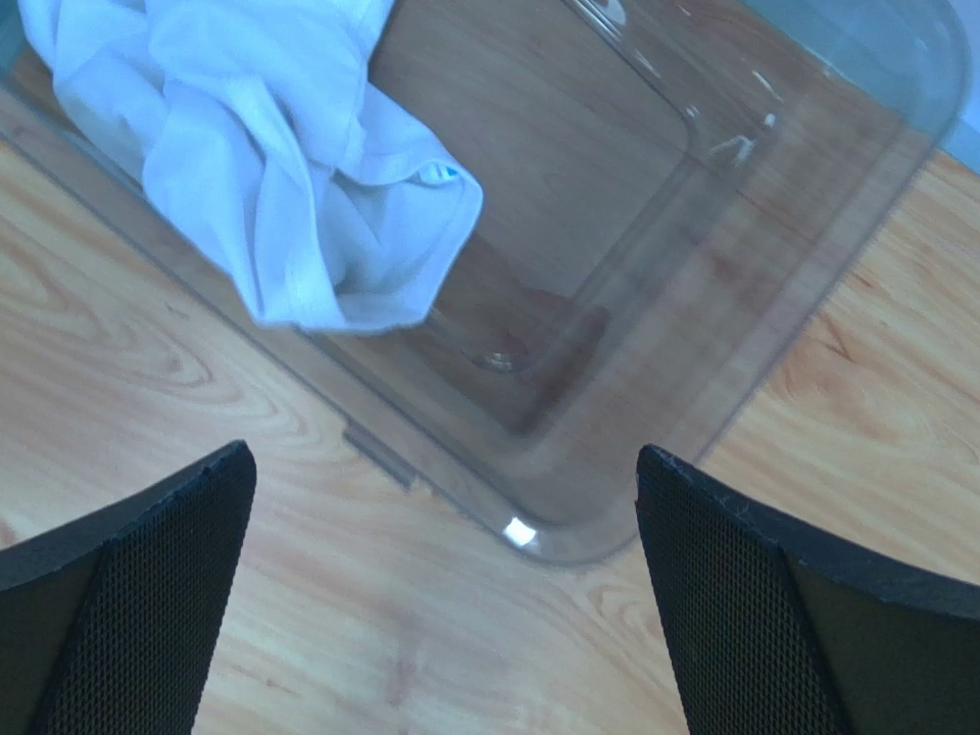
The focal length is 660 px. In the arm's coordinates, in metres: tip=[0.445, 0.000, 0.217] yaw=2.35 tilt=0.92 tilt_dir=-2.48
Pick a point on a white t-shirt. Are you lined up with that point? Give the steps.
White t-shirt: at (275, 168)
Going straight down, the gripper lands at: (387, 423)
Offset right in the picture: about -0.052 m
Offset up in the picture: about 0.109 m
Picture right, in the arm's axes = (cos(yaw), sin(yaw)) = (cos(2.35), sin(2.35)) = (-0.703, 0.711)
Picture up, in the arm's axes = (-sin(yaw), cos(yaw)) = (-0.711, -0.703)
Move = offset right * picture right + offset up * picture up = -0.052 * (-0.703, 0.711) + 0.109 * (-0.711, -0.703) = (-0.041, -0.114) m
Goal = tip + move = (0.445, 0.000) + (-0.041, -0.114) = (0.404, -0.114) m
Distance to move = sqrt((-0.041)^2 + (-0.114)^2) = 0.121 m
Lined up (within 0.02 m)? 0.121 >= 0.02, so no
